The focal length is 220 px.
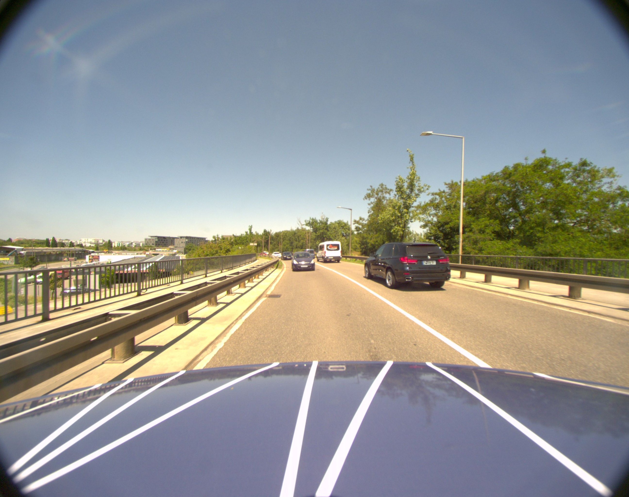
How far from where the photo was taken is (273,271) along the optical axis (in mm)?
16255

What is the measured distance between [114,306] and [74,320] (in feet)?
3.93

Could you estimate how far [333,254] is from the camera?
24423mm

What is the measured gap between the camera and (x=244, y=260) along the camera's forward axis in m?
19.8

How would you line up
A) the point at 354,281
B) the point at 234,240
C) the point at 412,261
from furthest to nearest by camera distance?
the point at 234,240 → the point at 354,281 → the point at 412,261

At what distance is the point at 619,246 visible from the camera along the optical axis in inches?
507

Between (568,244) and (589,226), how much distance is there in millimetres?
6420

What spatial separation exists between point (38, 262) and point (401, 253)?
106 metres

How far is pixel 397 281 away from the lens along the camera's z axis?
24.3 ft

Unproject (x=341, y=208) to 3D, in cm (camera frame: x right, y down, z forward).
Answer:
(432, -721, 3762)

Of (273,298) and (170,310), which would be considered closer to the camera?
(170,310)

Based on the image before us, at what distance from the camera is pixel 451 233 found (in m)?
19.8

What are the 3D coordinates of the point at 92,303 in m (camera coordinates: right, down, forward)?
(-6.39, 1.50, 6.31)

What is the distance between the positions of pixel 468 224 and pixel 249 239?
63.0 metres

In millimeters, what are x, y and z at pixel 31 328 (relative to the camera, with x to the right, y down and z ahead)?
(-5542, 1511, 4304)

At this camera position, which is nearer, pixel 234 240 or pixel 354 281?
pixel 354 281

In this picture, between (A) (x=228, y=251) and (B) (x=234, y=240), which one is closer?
(A) (x=228, y=251)

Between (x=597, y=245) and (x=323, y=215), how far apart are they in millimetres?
34312

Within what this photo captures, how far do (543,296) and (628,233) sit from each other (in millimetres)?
11146

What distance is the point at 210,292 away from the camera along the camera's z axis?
5.46 metres

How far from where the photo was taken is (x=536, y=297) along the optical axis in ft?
22.5

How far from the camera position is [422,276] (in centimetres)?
653

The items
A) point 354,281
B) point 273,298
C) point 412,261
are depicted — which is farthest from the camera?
point 354,281
